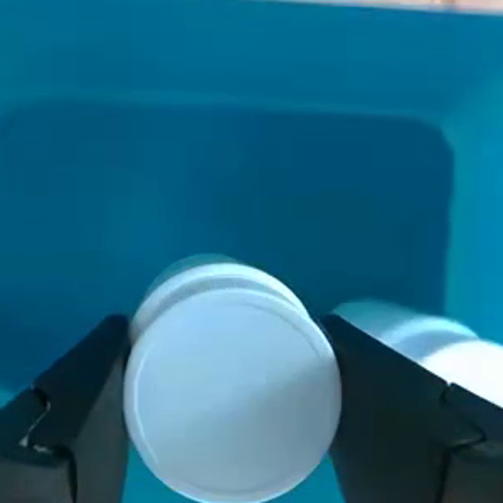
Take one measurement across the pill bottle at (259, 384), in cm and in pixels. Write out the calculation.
Real size ~ 3.4 cm
Endpoints: (126, 370), (340, 394)
Size in pixels = sqrt((340 - 126)**2 + (394 - 370)**2) = 215 px
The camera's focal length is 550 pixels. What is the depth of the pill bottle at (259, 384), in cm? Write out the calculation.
Depth = focal length * real size / size in pixels = 550 * 3.4 / 215 = 8.7 cm
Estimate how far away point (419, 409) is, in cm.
6.8
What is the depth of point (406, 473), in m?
0.069
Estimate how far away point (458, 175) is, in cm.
19.4
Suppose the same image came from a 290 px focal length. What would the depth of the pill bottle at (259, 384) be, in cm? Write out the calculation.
Depth = focal length * real size / size in pixels = 290 * 3.4 / 215 = 4.6 cm
